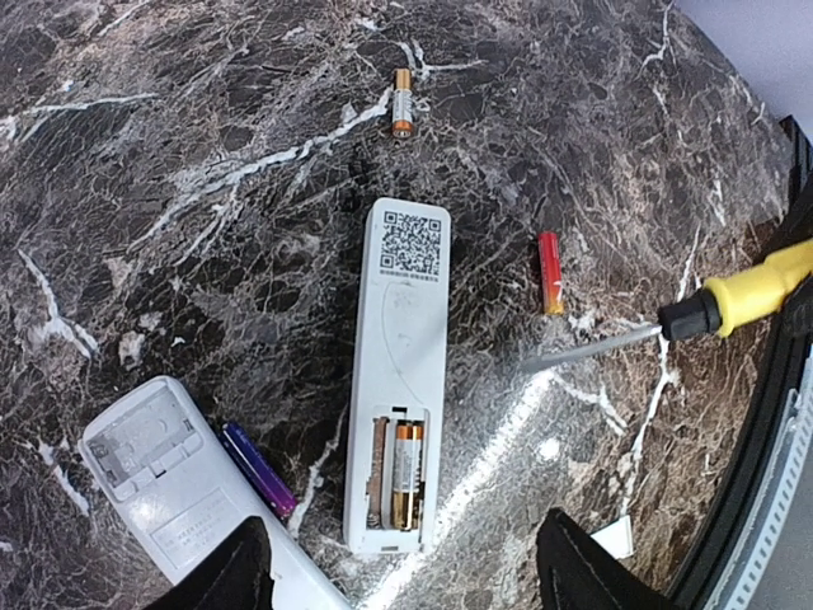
Query: To approach the red battery @ <549, 244>, should a gripper at the image's centre head right or left in the picture?
Result: Right.
Query: If the gripper sweeps from the far right of the camera view to the far left, does it pass the red battery @ <549, 244> before or after passing its current position?
Result: Before.
